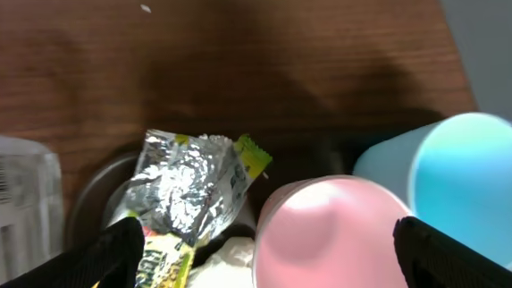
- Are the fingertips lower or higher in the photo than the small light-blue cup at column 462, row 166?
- The fingertips are lower in the photo.
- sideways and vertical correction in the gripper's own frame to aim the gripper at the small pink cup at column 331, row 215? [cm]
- Move the gripper 4 cm right and 7 cm down.
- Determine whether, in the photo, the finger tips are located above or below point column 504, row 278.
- In the photo, the finger tips are above point column 504, row 278.
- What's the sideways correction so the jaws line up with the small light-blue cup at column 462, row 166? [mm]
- 114 mm right, approximately.
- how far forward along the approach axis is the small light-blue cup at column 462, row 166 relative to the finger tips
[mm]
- About 73 mm along the axis.
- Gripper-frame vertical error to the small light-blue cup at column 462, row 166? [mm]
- It's 22 mm down in the gripper's frame.
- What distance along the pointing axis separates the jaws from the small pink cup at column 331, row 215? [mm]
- Estimated 83 mm.
